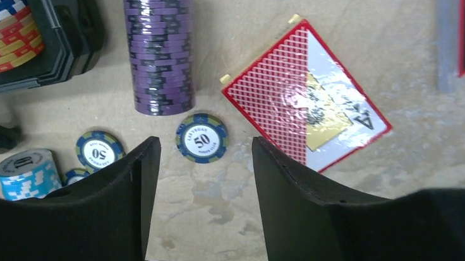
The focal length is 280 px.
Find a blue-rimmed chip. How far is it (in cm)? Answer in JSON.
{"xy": [201, 132], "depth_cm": 20.1}
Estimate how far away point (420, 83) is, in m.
0.176
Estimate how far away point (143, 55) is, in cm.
15.0
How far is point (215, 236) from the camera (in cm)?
24.9
